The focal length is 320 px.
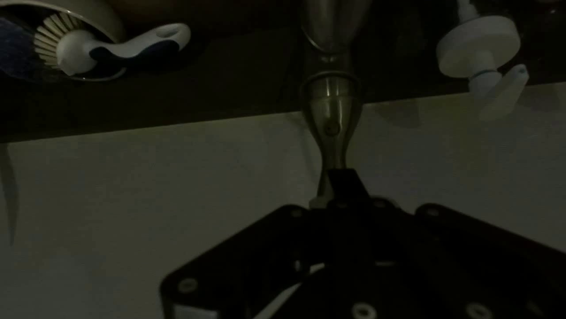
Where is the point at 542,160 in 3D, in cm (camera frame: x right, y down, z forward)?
(24.7, 0.0, 31.2)

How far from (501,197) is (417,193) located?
0.08 metres

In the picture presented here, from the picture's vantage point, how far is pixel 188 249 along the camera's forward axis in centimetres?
36.7

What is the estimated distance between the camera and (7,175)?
1.452 feet

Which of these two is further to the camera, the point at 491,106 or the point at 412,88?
the point at 412,88

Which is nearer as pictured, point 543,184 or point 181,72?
point 543,184

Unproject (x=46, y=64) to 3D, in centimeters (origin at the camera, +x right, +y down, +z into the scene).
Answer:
(-26.5, -10.6, 36.1)

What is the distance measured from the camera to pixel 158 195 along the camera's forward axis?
1.277ft

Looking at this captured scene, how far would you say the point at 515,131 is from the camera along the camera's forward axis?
0.32m

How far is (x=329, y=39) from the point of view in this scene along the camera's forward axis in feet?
0.53

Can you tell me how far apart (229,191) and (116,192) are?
0.15 m

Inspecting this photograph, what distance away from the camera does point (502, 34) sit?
0.790ft

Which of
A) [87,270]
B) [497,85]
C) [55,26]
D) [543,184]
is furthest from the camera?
[87,270]

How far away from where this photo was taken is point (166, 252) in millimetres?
371

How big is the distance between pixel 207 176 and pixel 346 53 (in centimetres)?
21.7

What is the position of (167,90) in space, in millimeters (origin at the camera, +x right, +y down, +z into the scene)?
(-147, -87, 406)

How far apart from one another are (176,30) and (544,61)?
0.37 meters

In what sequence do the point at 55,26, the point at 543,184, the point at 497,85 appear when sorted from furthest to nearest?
1. the point at 55,26
2. the point at 543,184
3. the point at 497,85

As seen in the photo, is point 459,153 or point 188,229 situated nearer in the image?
point 459,153

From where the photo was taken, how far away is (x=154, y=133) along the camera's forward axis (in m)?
0.41

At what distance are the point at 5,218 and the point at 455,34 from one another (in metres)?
0.56

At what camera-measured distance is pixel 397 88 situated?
0.35 m

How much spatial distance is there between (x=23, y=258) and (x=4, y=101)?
0.730 ft
